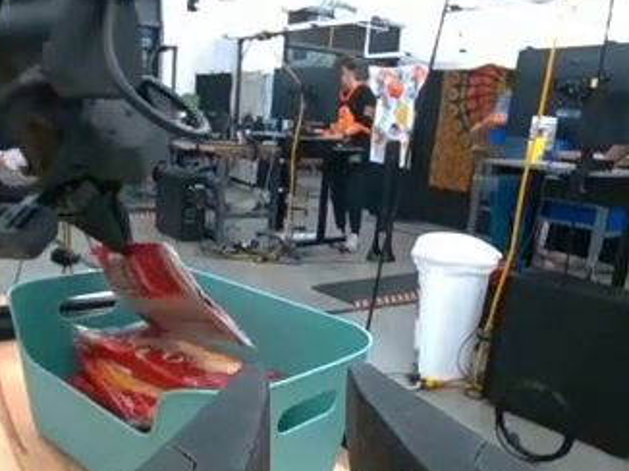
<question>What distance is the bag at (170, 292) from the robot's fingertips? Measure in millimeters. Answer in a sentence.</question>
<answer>The gap from the gripper tips to the bag at (170, 292) is around 393 millimeters.</answer>
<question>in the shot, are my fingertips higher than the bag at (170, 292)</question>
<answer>No.</answer>
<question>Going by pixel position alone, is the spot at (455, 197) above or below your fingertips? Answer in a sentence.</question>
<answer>In the photo, the spot at (455, 197) is above the fingertips.</answer>
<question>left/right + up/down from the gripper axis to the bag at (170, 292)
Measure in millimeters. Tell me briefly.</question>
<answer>Shift 77 millimeters left and 128 millimeters down.</answer>
